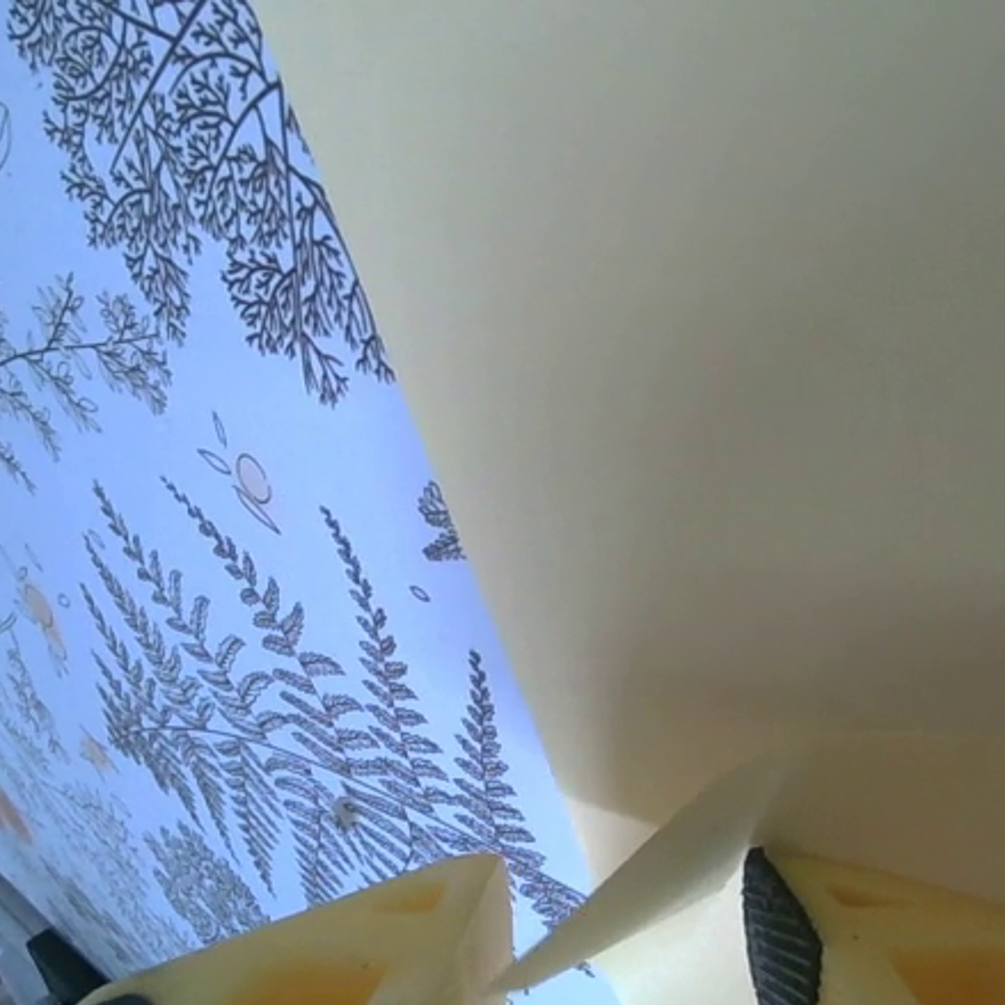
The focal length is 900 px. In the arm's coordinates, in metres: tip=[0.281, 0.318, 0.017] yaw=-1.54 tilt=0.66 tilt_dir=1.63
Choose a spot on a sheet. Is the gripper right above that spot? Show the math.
Sheet: at (923, 344)
Where the gripper would land: (652, 879)
Error right in the image ≈ 0.020 m
Error up in the image ≈ 0.058 m
Image right, in the arm's axes = (cos(yaw), sin(yaw)) = (cos(-1.54), sin(-1.54)) = (0.031, -1.000)
Image up, in the arm's axes = (-sin(yaw), cos(yaw)) = (1.000, 0.031)
Move = error right * image right + error up * image up = 0.020 * (0.031, -1.000) + 0.058 * (1.000, 0.031) = (0.059, -0.018) m
Target = tip + move = (0.281, 0.318) + (0.059, -0.018) = (0.340, 0.300) m
Length of the move = sqrt(0.059^2 + (-0.018)^2) = 0.062 m
Lined up (within 0.02 m)? 0.062 >= 0.02, so no
